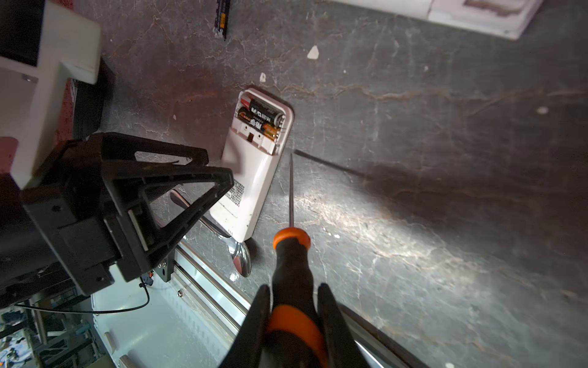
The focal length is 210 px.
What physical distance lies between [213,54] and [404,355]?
286mm

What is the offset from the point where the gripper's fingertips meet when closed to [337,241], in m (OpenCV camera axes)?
(0.038, -0.004, 0.068)

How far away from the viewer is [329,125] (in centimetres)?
15.1

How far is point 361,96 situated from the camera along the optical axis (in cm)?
13.6

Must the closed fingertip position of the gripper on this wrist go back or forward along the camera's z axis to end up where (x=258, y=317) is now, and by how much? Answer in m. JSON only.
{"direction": "back", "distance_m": 0.029}

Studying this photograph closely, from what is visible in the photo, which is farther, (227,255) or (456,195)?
(227,255)

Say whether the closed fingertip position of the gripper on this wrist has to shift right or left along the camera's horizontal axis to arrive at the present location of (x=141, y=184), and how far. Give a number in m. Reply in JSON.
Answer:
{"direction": "left", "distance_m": 0.083}

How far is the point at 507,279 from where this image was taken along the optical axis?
111 millimetres

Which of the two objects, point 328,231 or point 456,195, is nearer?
point 456,195

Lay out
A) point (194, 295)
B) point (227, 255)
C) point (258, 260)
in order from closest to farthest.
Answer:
point (258, 260)
point (227, 255)
point (194, 295)

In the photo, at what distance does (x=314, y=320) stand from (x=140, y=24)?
36.1 centimetres

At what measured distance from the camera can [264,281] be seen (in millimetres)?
214

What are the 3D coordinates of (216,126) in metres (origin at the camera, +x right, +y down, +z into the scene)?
(-0.077, -0.052, 0.217)

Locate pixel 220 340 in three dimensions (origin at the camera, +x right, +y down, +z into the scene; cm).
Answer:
(-9.2, 19.9, 27.2)

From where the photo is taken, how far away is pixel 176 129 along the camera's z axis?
10.13 inches

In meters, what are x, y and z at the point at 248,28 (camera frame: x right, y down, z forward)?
(-0.035, -0.120, 0.176)

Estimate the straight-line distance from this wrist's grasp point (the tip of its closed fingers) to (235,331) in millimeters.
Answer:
214

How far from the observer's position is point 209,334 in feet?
0.936

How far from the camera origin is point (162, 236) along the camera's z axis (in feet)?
0.449

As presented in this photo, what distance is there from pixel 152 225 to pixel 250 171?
0.078m

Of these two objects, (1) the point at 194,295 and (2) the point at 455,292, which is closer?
(2) the point at 455,292

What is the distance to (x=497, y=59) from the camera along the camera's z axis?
100 millimetres

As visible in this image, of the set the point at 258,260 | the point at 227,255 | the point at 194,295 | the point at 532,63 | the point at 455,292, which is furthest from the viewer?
the point at 194,295

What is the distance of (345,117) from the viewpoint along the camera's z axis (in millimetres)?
144

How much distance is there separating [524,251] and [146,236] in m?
0.210

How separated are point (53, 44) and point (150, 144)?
89 mm

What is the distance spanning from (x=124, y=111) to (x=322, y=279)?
37.2 cm
